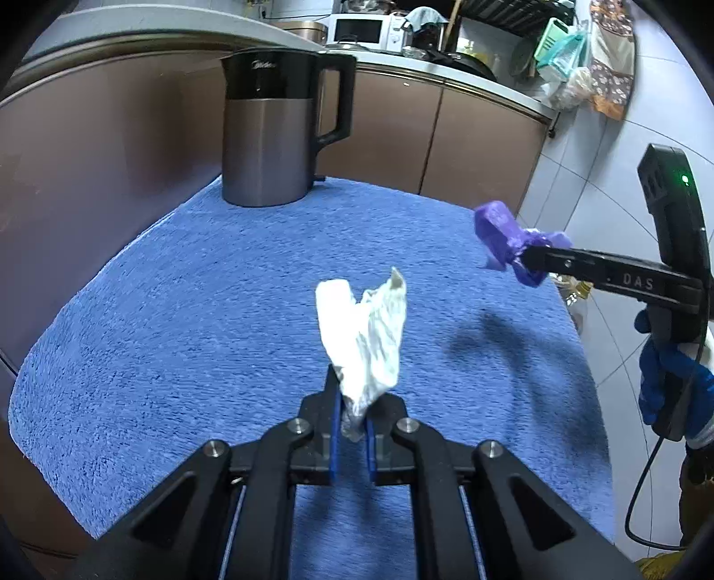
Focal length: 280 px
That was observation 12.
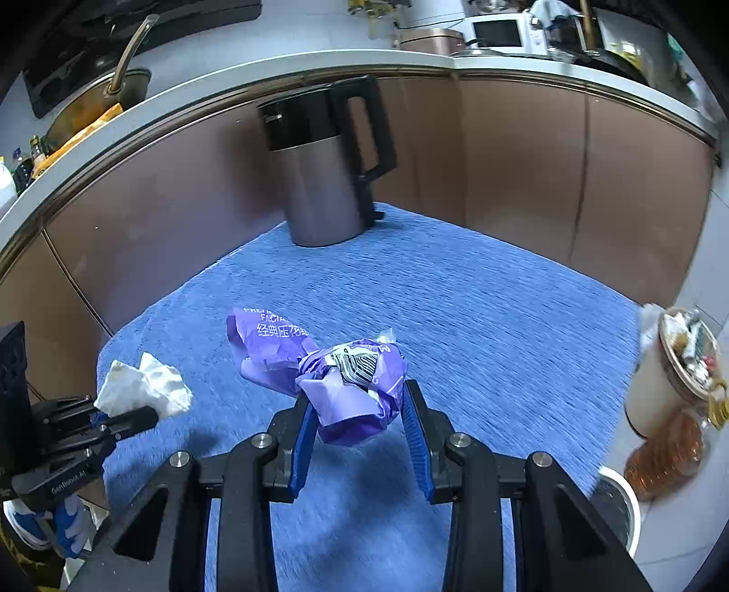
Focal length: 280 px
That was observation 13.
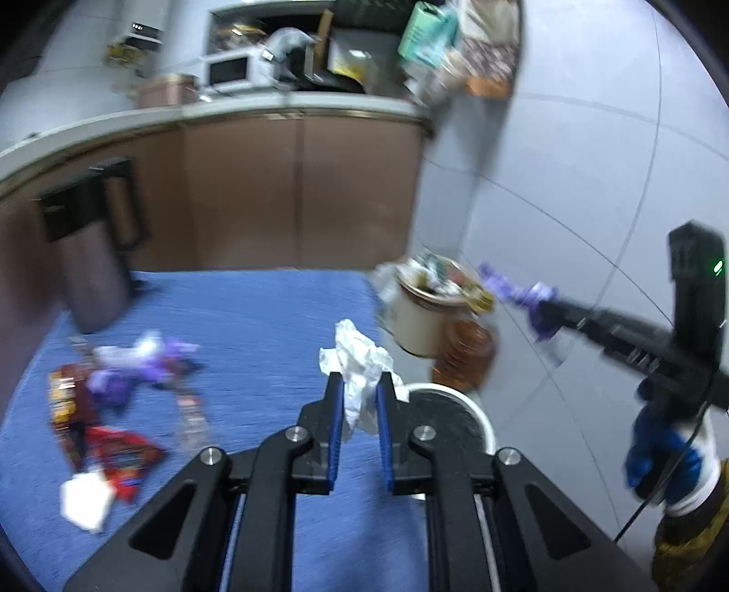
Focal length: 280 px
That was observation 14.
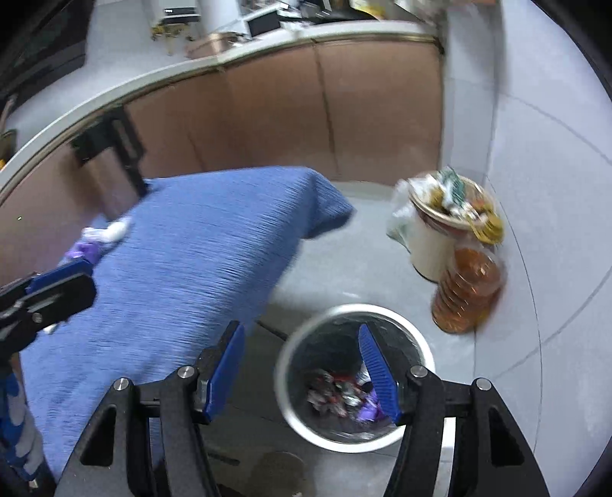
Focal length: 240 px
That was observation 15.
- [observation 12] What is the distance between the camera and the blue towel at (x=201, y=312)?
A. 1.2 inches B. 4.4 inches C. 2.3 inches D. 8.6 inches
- D
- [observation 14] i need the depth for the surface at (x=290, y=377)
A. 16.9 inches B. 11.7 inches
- B
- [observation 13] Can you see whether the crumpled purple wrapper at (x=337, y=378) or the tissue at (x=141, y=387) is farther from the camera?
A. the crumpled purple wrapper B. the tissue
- B
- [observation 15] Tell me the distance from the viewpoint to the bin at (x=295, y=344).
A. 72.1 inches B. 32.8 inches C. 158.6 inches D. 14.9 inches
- D
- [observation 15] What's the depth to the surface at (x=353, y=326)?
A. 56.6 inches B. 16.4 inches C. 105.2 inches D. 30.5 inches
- B
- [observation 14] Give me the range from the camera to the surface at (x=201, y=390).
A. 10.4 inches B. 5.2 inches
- A
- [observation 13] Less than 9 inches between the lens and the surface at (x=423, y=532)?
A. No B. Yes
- B
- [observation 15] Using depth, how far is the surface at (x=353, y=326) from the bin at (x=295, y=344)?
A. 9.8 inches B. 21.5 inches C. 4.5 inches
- C
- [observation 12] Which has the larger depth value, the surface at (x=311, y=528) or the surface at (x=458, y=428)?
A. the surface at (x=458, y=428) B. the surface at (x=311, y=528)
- A
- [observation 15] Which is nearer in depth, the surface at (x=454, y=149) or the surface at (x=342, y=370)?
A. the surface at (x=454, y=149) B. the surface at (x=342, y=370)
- B
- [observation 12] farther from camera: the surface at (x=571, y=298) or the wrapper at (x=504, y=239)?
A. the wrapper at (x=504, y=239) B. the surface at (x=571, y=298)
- B
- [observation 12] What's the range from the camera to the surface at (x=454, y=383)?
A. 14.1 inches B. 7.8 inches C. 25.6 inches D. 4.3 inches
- B
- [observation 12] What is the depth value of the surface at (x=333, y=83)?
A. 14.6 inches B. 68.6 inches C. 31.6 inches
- C
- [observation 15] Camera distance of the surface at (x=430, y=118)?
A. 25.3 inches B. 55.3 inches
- A
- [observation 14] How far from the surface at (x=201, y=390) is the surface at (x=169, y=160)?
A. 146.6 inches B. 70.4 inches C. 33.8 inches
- C
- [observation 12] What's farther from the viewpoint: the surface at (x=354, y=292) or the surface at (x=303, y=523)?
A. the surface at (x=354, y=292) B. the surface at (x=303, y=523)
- A
